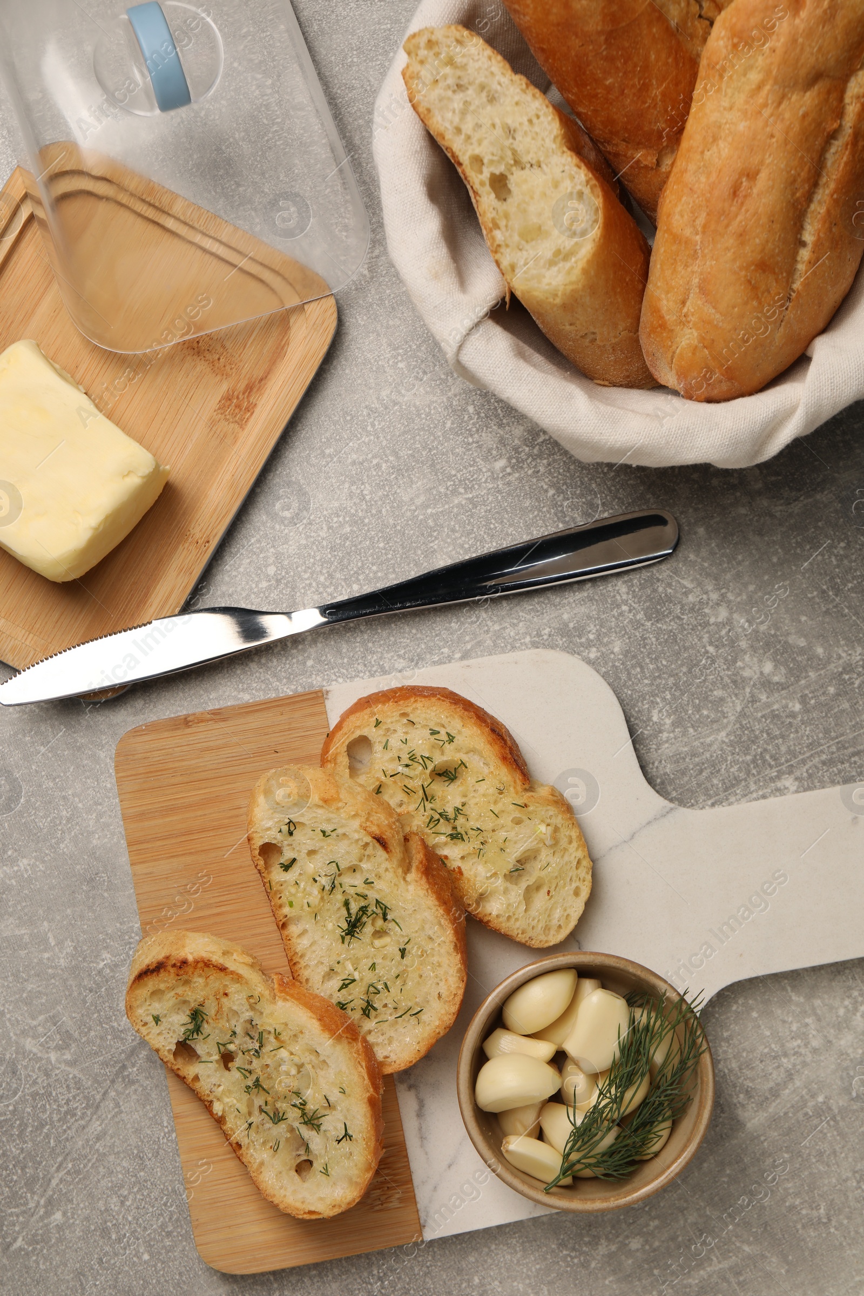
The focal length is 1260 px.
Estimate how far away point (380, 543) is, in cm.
43.5
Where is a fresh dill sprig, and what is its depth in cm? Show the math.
Pixel: (627, 1080)
Edges: (547, 1191), (700, 994)
Size in pixels = √((700 − 547)² + (1191 − 994)²) = 249 px
Physical size ≈ 7.4 cm
Depth = focal length × physical size ÷ size in pixels = 1260 × 7.4 ÷ 249 = 37.4 cm
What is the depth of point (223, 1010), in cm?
39.7
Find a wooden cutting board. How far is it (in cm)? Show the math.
Pixel: (235, 904)
Edges: (188, 717), (297, 1261)
Size in pixels = √((297 − 188)² + (1261 − 717)²) = 555 px
Physical size ≈ 18.6 cm
Depth = focal length × physical size ÷ size in pixels = 1260 × 18.6 ÷ 555 = 42.2 cm
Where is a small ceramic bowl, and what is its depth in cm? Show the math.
Pixel: (582, 1187)
Edges: (514, 972), (641, 1200)
Size in pixels = √((641 − 514)² + (1200 − 972)²) = 261 px
Physical size ≈ 7.8 cm
Depth = focal length × physical size ÷ size in pixels = 1260 × 7.8 ÷ 261 = 37.7 cm
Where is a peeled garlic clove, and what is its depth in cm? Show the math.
Pixel: (514, 1082)
Edges: (474, 1090), (560, 1073)
Size in pixels = √((560 − 474)² + (1090 − 1073)²) = 88 px
Physical size ≈ 2.6 cm
Depth = focal length × physical size ÷ size in pixels = 1260 × 2.6 ÷ 88 = 37.2 cm
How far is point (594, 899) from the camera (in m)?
0.417
